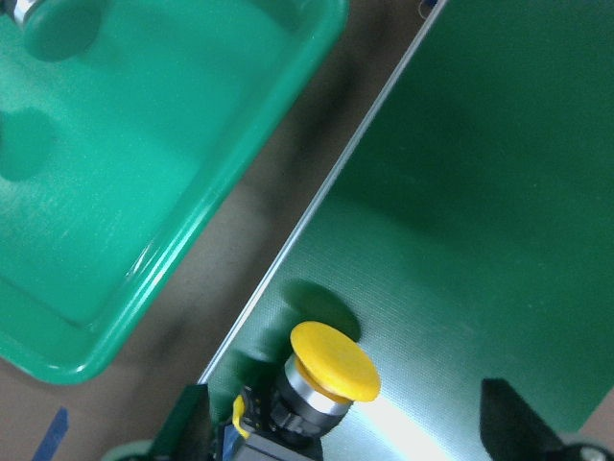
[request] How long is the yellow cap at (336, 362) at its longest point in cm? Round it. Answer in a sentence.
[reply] The real-world length of the yellow cap at (336, 362) comes to approximately 4 cm.
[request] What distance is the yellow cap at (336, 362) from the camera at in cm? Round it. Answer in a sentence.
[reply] The yellow cap at (336, 362) lies at roughly 17 cm from the camera.
